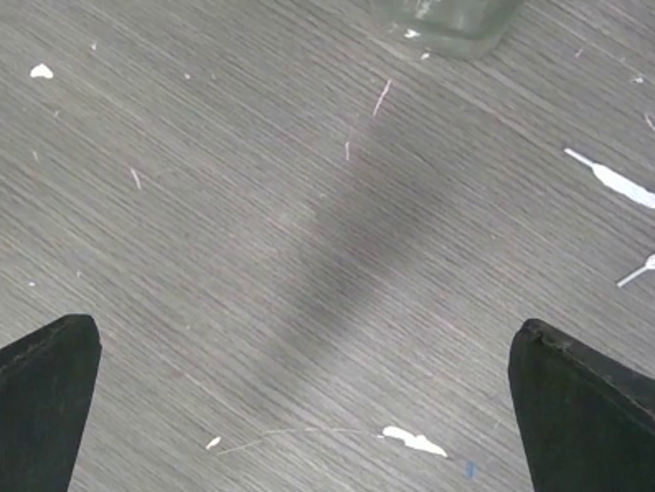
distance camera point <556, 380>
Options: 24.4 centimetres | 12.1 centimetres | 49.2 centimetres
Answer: 12.1 centimetres
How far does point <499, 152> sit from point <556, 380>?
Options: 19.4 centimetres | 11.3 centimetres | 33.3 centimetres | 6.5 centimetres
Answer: 19.4 centimetres
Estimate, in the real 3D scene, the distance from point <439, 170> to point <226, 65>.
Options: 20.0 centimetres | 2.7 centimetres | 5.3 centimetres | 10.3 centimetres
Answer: 10.3 centimetres
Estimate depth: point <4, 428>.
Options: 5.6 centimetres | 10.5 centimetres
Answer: 10.5 centimetres
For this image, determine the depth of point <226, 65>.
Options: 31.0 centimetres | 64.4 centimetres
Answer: 31.0 centimetres
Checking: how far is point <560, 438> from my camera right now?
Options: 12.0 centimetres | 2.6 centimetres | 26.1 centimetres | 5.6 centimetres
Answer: 12.0 centimetres
